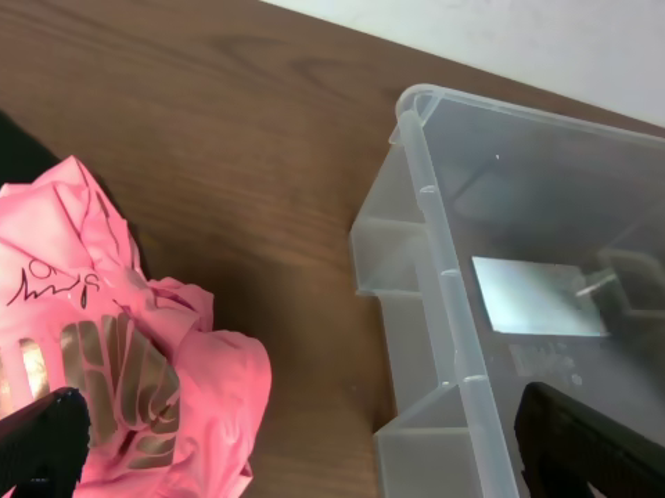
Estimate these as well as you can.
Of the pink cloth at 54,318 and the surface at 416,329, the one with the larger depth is the surface at 416,329.
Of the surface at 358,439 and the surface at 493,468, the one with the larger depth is the surface at 358,439.
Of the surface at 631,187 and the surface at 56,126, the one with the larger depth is the surface at 631,187.
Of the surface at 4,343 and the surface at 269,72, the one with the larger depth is the surface at 269,72.
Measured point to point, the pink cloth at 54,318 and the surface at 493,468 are 21.6 cm apart.
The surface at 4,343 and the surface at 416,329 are 22.6 cm apart.
